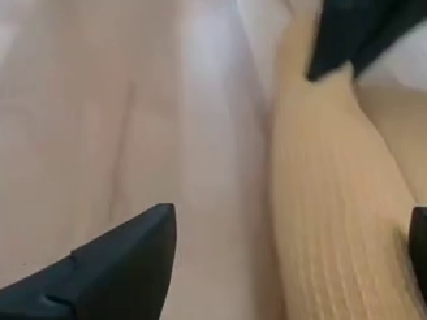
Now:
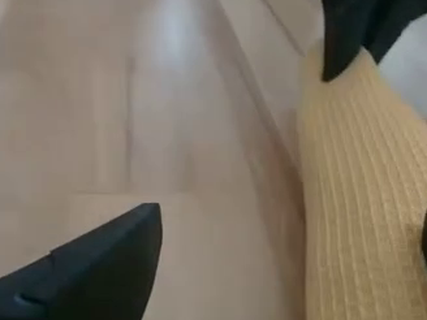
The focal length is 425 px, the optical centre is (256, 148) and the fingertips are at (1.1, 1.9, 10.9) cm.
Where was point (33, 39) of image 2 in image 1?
[35, 74]
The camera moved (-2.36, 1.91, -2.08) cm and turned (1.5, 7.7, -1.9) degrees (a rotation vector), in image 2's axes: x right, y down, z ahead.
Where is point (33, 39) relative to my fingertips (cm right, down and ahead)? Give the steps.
In image 1: (35, 74)
Lens distortion: small
With the camera's turn undone = (35, 74) rotated by (-1.5, -7.7, 1.9) degrees = (-40, 71)
Shift in x = -40 - 33 = -73 px
Pixels from centre = -40 - 256 = -296 px
Depth = (focal length × move right - pixels from centre × move ahead) / shift = (425 × (-2.36) - (-296) × (-2.08)) / (-73) = (-1003 - 615.68) / (-73) = -1618.68 / (-73) = 22.2 cm
Right of the camera ≈ -11.8 cm
Down from the camera ≈ -5.8 cm
Offset = (right, down, depth) - fingertips = (-11.8, -5.8, 22.2) - (1.1, 1.9, 10.9) = (-12.9, -7.7, 11.3) cm
Between the fingers? no
